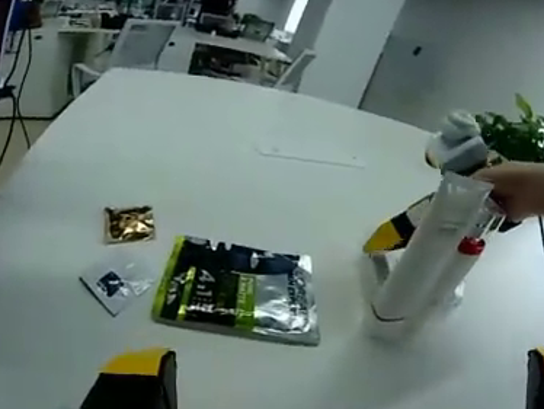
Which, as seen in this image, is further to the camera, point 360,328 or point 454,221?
point 360,328

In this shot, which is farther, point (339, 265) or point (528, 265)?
point (528, 265)

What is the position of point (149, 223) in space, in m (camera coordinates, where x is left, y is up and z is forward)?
(0.152, -0.021, 0.356)

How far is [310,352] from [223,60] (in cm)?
361.6

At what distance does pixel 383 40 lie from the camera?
2757 mm

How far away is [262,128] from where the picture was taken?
0.718m

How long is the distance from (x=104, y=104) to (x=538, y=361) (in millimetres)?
812

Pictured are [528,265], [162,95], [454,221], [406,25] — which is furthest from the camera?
[406,25]

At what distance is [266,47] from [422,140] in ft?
7.310

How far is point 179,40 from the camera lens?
2077mm

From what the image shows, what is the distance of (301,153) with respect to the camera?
654 mm

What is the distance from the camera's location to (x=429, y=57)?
2891 millimetres

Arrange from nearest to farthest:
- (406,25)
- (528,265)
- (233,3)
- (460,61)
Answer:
(528,265) → (460,61) → (406,25) → (233,3)

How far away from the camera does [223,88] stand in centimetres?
95.7

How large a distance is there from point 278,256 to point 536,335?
1.363 ft

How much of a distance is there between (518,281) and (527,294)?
0.037 m

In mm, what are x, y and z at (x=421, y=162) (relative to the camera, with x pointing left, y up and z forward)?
(-456, 136, 868)

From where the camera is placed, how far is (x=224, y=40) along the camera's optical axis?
2510mm

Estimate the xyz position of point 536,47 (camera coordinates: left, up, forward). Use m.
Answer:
(-2.206, 1.487, 1.708)

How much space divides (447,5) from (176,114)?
141.87 inches

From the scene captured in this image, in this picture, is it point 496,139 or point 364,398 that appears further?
point 496,139

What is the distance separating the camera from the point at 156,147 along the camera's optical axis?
516 millimetres

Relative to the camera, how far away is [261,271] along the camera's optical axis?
1.091ft
